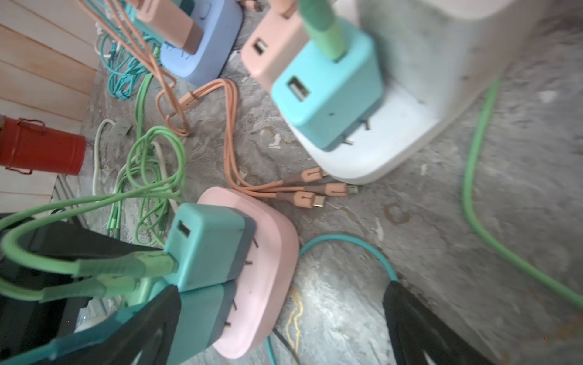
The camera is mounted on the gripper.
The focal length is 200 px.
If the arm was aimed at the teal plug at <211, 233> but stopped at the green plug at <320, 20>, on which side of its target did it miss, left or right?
right

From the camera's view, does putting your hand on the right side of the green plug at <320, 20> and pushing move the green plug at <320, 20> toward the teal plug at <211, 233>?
yes

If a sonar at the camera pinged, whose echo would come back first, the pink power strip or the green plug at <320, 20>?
the green plug

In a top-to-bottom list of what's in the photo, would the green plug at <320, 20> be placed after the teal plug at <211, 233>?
no

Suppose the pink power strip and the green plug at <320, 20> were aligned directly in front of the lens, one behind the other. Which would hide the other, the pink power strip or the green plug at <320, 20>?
the green plug

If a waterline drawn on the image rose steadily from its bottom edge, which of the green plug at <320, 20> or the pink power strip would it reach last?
the green plug

